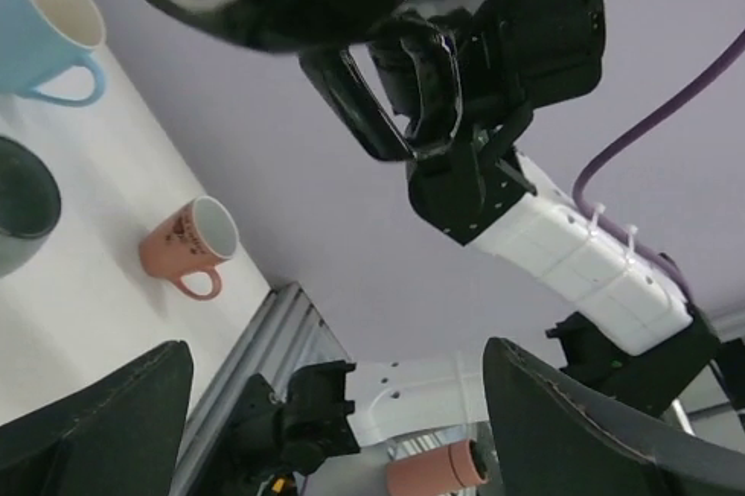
Any idea how wide the pink mug at <195, 239> is, in centimeters? A rough figure will do. Format: JSON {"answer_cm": 8}
Which is further off, the pink mug at <195, 239> or the light blue cup at <40, 26>? Format: JSON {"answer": "pink mug"}
Work out how far the pink mug at <195, 239> is from the light blue cup at <40, 26>. Report lengths in centimeters. A rough figure will do. Format: JSON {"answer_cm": 22}
